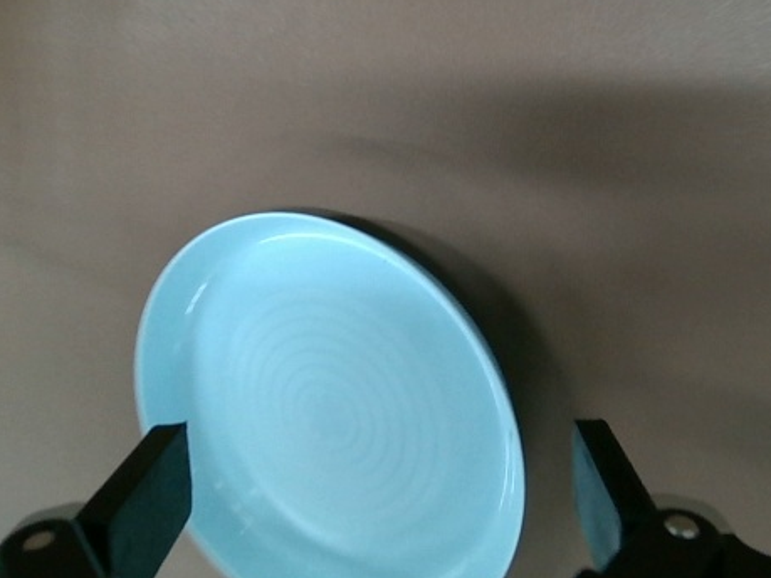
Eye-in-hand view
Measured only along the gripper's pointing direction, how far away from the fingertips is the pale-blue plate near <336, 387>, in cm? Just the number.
11.3
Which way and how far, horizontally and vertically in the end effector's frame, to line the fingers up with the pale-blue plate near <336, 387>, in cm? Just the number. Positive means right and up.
[-2.6, -3.6]
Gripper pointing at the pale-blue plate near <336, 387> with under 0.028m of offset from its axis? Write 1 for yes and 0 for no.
0
